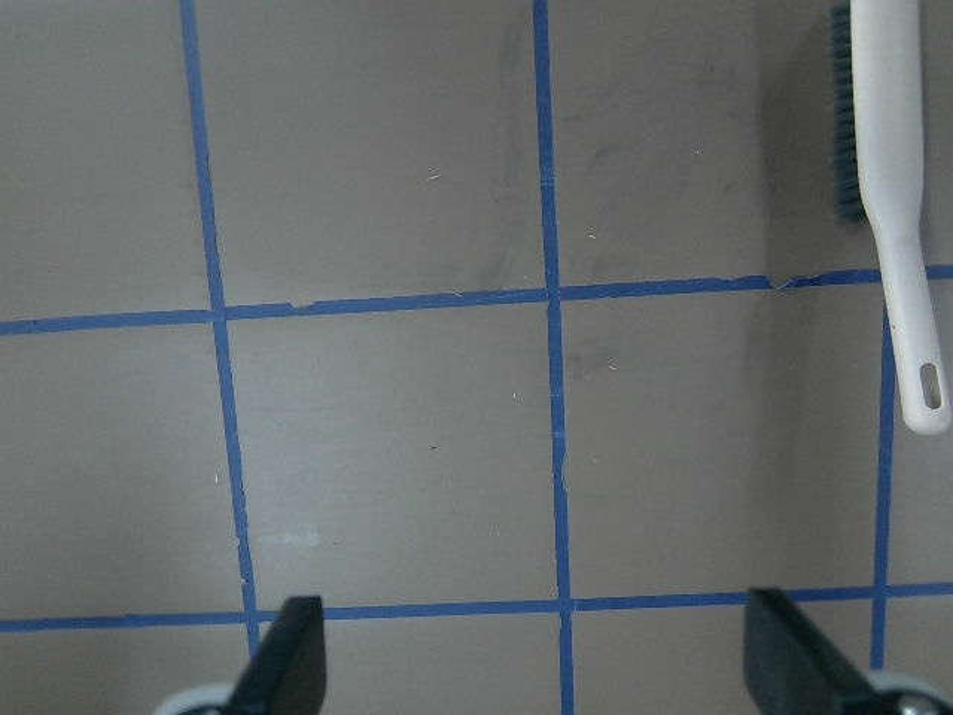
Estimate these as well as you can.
Compared with the jaws, the white-handled brush is off to the right.
Moving straight along its axis, the tool tip reaches the level of the white-handled brush after 0.28 m.
On the wrist cam picture, the white-handled brush is away from where the fingers aim, vertically, by 0.15 m up.
